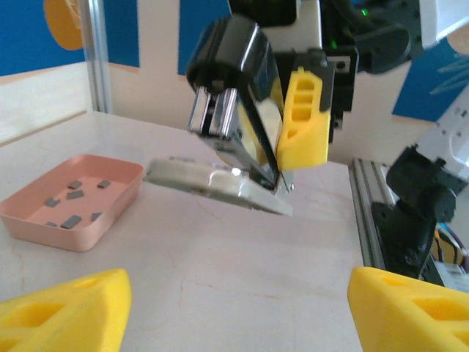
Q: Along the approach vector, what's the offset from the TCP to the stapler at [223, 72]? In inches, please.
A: 1.3in
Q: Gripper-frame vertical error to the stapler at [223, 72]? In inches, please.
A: up: 2.4in
